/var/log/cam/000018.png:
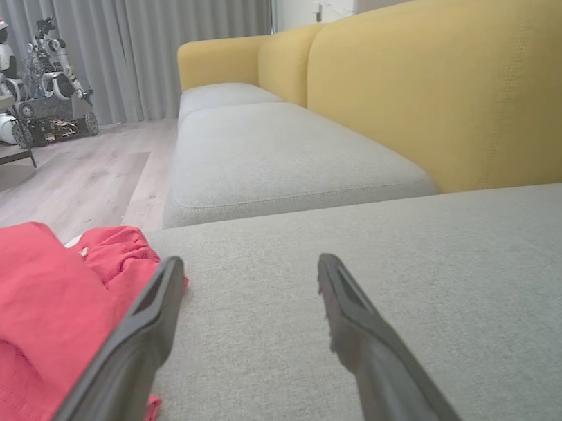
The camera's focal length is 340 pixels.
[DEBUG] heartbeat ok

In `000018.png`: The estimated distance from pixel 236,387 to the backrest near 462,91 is sixty-nine centimetres.
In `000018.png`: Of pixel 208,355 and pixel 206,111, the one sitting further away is pixel 206,111.
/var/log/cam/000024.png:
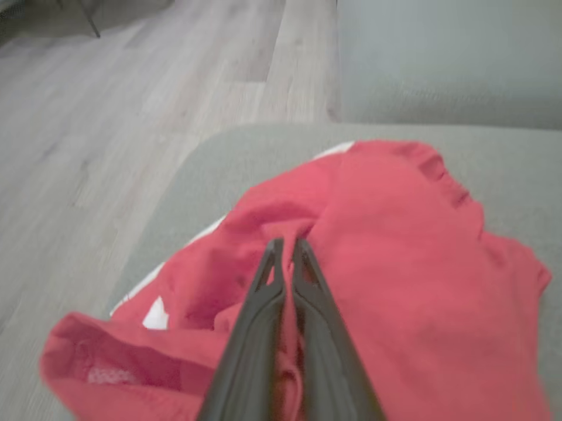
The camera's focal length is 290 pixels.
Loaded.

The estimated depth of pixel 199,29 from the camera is one hundred forty-two centimetres.
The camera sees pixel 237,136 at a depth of thirty-four centimetres.
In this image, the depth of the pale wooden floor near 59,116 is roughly one hundred five centimetres.
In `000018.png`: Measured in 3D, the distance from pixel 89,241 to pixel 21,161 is two hundred fifty-four centimetres.
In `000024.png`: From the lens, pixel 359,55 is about fifty-five centimetres away.
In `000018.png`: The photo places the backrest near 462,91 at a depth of sixty-nine centimetres.
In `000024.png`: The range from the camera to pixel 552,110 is thirty-nine centimetres.
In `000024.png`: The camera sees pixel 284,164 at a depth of twenty-nine centimetres.
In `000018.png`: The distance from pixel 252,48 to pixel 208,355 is two hundred seventy-seven centimetres.
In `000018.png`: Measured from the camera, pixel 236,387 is twenty-two centimetres away.
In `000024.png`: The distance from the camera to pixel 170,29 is one hundred forty-five centimetres.
